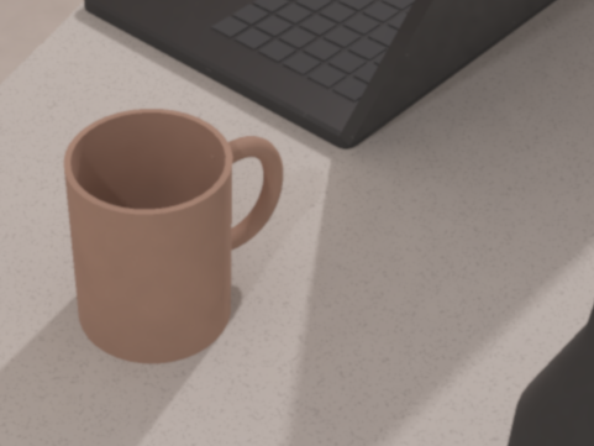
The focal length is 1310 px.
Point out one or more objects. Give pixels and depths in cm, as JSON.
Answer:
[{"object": "mug", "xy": [166, 255], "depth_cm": 56.0}]

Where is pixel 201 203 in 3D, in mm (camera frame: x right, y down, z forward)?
(-40, -8, 552)

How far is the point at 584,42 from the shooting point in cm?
81.8

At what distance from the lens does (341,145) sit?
2.379ft

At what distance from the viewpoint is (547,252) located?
0.672 metres

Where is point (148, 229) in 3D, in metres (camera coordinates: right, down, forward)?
(-0.062, 0.003, 0.549)

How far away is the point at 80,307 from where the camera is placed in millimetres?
607

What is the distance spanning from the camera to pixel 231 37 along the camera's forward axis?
787mm

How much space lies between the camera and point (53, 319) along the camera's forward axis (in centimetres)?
62.2

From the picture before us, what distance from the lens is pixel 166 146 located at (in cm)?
60.9

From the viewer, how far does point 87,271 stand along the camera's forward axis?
58.0 cm
